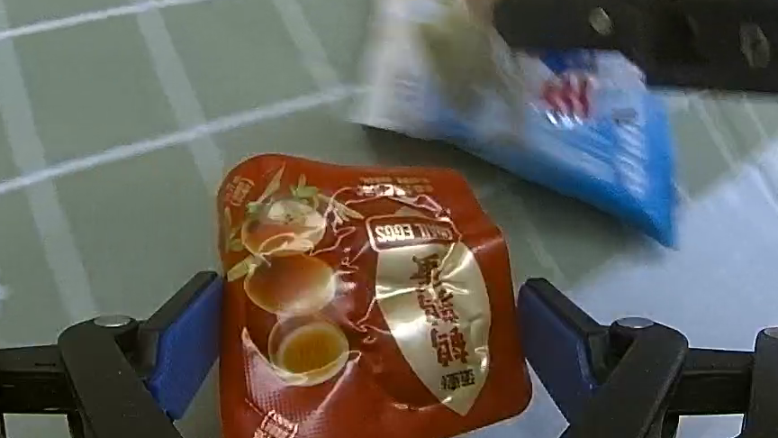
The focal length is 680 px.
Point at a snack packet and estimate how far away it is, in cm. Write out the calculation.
Position in the image: (368, 314)
Opposite edges: (223, 313), (514, 310)
Size in pixels = sqrt((514 - 223)^2 + (313 - 310)^2) = 291 px
Physical size ≈ 5.9 cm
Depth = focal length * physical size / size in pixels = 680 * 5.9 / 291 = 13.8 cm
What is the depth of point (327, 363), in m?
0.122
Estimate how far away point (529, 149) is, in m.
0.234
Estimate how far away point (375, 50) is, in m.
0.245
